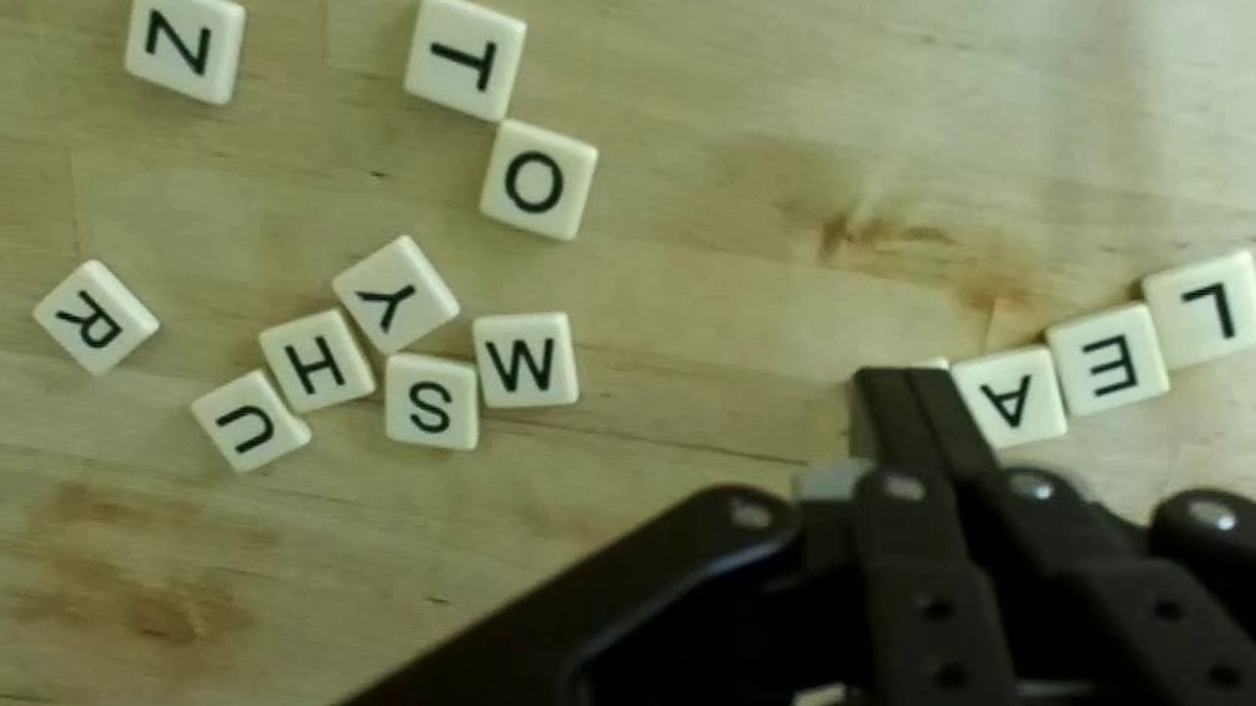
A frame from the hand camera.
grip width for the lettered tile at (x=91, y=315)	1.8cm
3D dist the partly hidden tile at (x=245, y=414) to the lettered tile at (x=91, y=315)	3.6cm
